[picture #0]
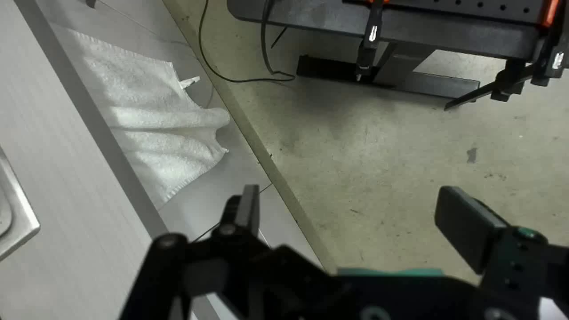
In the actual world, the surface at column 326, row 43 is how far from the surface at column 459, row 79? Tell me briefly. ~1.7 feet
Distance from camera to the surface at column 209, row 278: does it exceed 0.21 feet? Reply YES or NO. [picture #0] YES
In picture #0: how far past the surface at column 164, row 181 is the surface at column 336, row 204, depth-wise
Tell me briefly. About 2.7 feet further away.
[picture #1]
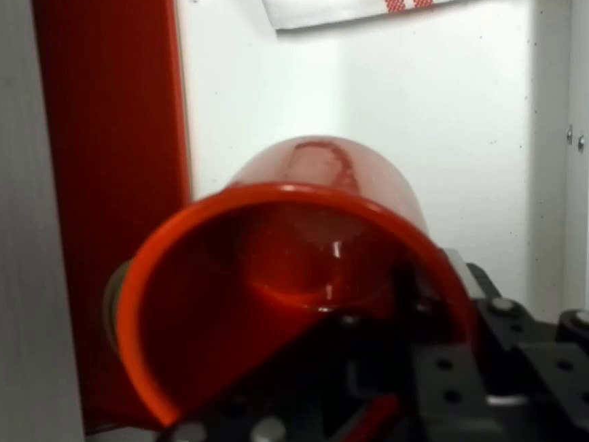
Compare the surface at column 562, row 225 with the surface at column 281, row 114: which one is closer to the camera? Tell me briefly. The surface at column 562, row 225.
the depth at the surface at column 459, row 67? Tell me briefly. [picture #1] 0.8 feet from the camera.
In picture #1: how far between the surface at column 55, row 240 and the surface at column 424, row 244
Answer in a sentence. I'd say 0.5 feet.
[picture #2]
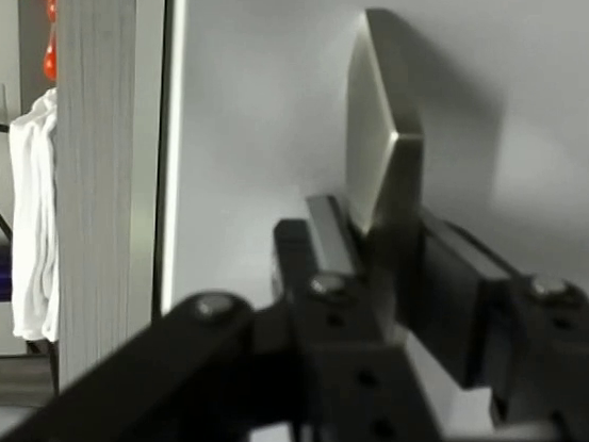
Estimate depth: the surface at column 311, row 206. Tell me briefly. Maybe 0.5 feet.
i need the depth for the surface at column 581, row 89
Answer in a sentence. It's 0.6 feet away.
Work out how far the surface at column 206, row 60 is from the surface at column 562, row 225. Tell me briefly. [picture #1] roughly 0.8 feet
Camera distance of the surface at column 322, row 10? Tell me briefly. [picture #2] Estimated at 0.5 feet.
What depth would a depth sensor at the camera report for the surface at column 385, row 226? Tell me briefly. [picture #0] Close to 4.3 feet.
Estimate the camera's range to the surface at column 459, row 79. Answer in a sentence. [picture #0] I'd estimate 3.9 feet.
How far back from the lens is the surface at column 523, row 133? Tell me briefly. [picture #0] 4.0 feet from the camera.
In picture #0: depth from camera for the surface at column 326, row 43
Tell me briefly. Looks like 4.4 feet.
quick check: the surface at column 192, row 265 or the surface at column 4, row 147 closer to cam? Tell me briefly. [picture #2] Looks like the surface at column 192, row 265.
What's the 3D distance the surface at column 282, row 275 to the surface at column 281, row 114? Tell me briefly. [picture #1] Best guess: 0.4 feet.
